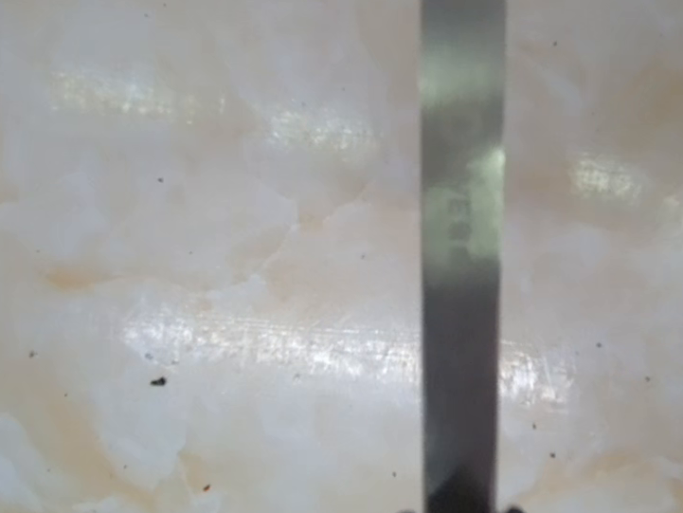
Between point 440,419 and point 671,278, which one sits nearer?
point 440,419

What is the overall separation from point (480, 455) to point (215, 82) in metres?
0.105

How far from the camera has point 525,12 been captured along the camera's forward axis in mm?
133

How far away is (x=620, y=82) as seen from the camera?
0.438ft

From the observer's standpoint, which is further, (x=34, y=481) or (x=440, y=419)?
(x=34, y=481)

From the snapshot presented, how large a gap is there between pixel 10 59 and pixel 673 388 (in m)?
0.177

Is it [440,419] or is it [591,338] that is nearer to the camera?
[440,419]

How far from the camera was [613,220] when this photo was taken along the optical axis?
14.4cm

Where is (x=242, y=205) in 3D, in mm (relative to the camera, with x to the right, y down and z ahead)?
(-23, -12, 160)

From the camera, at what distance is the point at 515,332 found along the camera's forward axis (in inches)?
6.20

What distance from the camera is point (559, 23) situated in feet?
0.434

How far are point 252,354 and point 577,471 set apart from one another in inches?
3.53

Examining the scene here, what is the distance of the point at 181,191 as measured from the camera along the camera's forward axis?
0.533ft

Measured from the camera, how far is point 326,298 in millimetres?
164

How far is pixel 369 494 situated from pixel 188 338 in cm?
6.2

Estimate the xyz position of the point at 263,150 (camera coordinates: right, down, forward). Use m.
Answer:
(-0.017, -0.024, 0.155)

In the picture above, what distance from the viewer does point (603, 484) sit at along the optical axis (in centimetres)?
16.7
